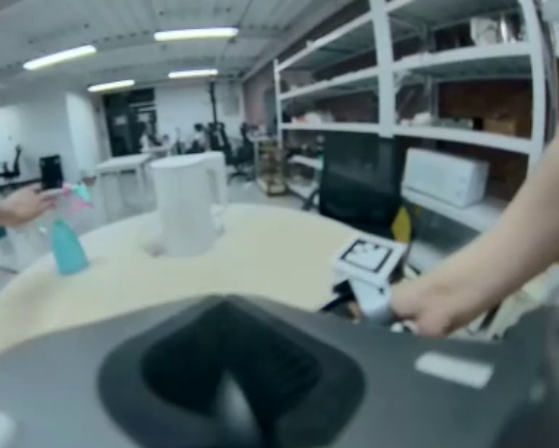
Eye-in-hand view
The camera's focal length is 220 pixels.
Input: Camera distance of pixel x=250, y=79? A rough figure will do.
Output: Roughly 463 cm.
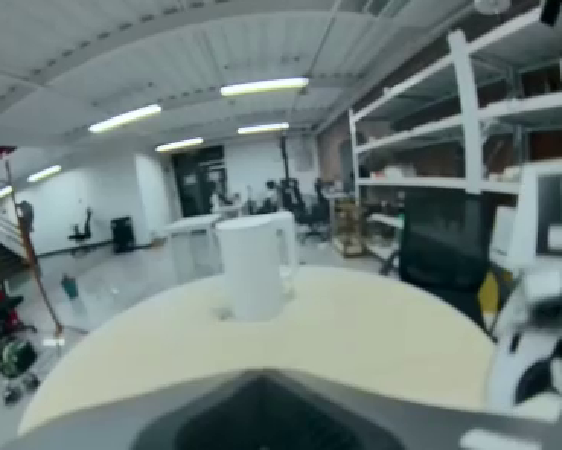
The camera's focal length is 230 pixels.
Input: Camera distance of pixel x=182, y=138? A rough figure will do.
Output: Roughly 476 cm.
